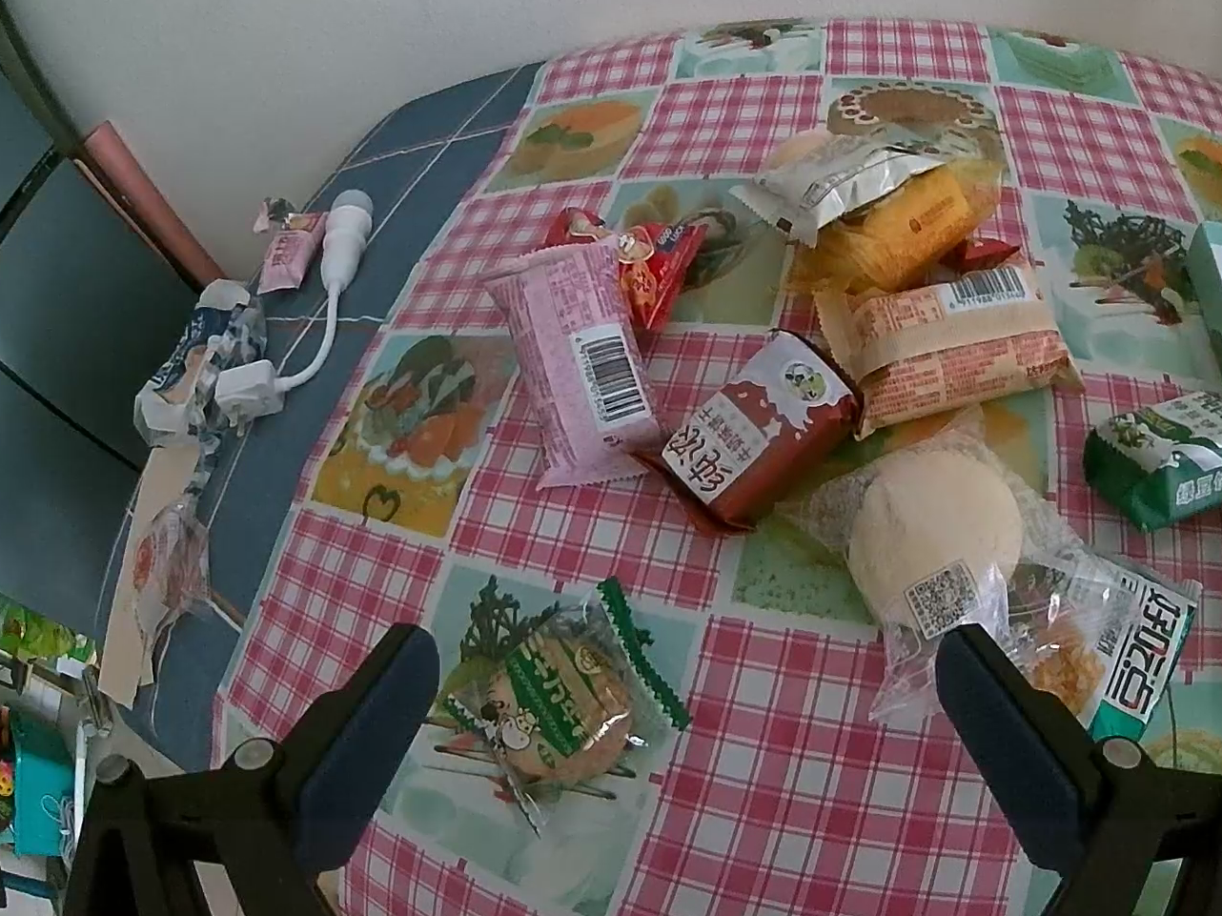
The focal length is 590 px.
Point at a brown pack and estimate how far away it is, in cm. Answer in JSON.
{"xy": [752, 431], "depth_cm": 20.1}
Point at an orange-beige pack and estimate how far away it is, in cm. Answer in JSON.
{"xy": [950, 355], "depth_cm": 20.0}
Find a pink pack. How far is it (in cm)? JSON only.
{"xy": [580, 369], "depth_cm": 22.2}
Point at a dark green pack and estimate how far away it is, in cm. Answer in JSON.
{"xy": [1184, 459], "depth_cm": 14.1}
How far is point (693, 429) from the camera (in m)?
0.213
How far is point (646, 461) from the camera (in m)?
0.219
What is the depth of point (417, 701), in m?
0.091
